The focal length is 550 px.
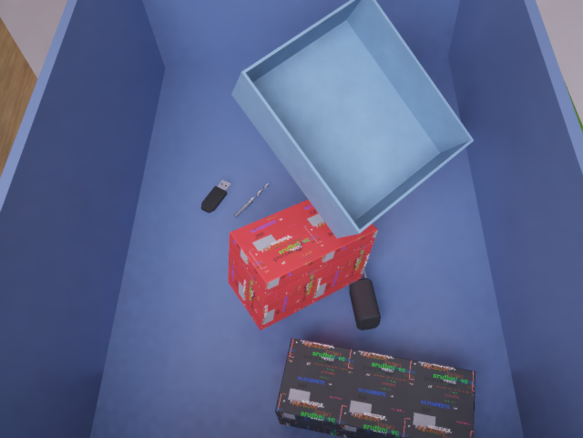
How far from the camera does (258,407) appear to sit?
1.638 ft

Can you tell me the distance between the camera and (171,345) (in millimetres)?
537

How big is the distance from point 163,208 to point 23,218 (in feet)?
0.78

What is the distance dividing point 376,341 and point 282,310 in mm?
107

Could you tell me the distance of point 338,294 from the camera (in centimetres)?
55.4

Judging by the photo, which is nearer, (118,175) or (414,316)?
(414,316)

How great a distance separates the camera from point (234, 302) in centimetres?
55.7

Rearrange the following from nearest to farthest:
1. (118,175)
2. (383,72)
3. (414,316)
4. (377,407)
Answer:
(377,407), (383,72), (414,316), (118,175)

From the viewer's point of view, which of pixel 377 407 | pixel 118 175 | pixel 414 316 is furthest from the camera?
pixel 118 175

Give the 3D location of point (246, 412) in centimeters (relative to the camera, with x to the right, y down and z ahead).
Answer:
(-4.1, 17.6, 49.7)

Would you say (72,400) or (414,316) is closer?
(72,400)

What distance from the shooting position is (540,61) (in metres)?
0.41

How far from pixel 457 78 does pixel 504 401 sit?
0.39 metres

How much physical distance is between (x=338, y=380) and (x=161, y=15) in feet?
1.61

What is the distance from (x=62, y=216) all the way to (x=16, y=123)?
1.213ft

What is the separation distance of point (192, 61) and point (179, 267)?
31.0 cm

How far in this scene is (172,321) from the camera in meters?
0.55

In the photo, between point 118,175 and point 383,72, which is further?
point 118,175

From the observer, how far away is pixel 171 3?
66.7 cm

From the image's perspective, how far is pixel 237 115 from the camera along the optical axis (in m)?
0.70

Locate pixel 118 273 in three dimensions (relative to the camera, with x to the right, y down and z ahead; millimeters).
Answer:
(-180, 56, 571)

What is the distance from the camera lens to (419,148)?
0.49 metres

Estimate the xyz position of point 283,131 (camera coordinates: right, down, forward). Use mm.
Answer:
(-6, -65, 408)
